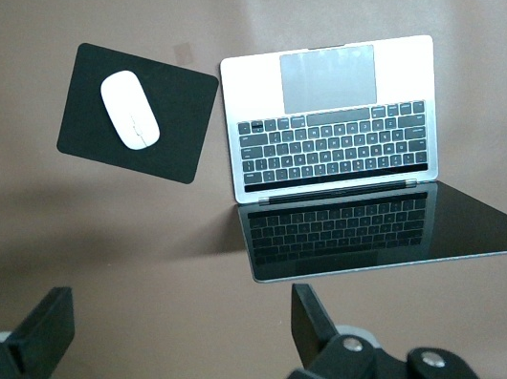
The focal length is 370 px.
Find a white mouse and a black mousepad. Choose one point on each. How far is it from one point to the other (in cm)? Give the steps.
White mouse: pixel (131, 109), depth ≈ 51.3 cm
Black mousepad: pixel (184, 121), depth ≈ 53.7 cm
Difference in the image plane ≈ 7.3 cm
Depth difference = 53.7 − 51.3 = 2.4 cm
Straight-line distance = √(difference in the image plane² + depth difference²) = √(7.3² + 2.4²) = 7.7 cm
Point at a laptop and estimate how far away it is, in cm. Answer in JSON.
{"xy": [329, 126], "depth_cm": 53.4}
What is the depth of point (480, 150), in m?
0.546
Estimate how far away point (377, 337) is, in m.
0.580
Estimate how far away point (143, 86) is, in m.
0.531
